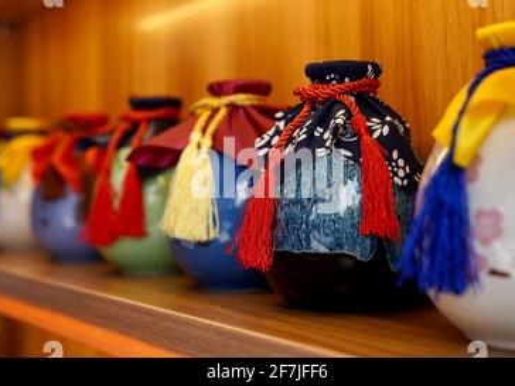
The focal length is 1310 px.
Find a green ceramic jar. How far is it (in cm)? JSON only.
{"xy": [153, 211], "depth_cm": 96.1}
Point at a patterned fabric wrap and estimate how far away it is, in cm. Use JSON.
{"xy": [343, 153], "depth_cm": 76.5}
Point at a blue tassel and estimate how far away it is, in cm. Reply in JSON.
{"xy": [440, 236], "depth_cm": 66.8}
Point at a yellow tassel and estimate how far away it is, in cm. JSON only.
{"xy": [198, 177], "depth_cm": 86.2}
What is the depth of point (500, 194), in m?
0.657
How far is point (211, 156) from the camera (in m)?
0.865
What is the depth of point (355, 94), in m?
0.797
